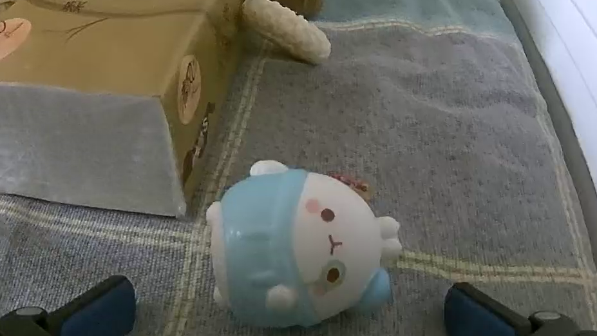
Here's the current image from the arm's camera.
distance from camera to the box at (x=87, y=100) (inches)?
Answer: approximately 5.5 in
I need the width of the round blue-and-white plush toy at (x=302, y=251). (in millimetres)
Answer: approximately 55 mm
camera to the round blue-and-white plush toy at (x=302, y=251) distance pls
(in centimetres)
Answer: approximately 12.2 cm
